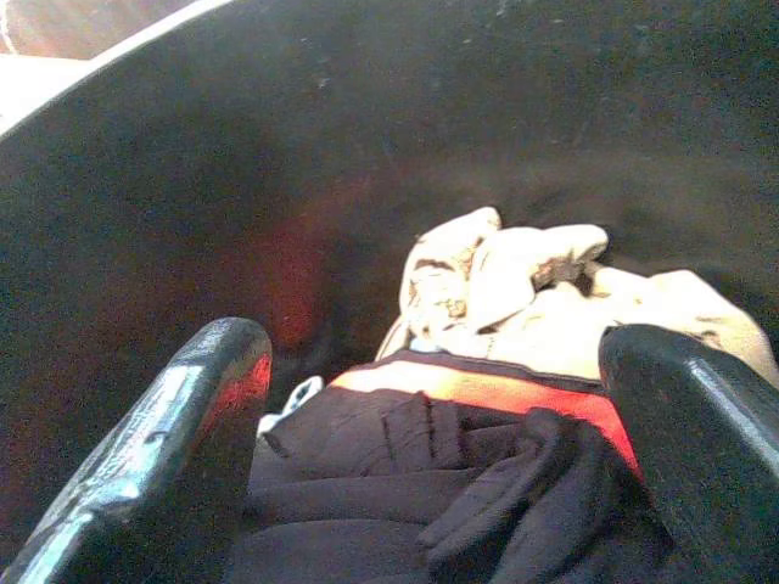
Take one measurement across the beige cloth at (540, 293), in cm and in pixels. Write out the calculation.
Real span: about 15.7 cm
Opposite edges: (403, 279), (748, 315)
Apparent span = sqrt((748 - 403)^2 + (315 - 279)^2) = 347 px
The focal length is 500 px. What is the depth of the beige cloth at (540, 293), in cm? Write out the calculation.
Distance from the camera = focal length * real span / apparent span = 500 * 15.7 / 347 = 22.6 cm
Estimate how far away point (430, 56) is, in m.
0.210
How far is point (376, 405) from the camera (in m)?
0.238
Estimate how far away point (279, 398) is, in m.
0.311
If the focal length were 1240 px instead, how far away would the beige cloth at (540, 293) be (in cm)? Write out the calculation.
Distance from the camera = focal length * real span / apparent span = 1240 * 15.7 / 347 = 56.1 cm
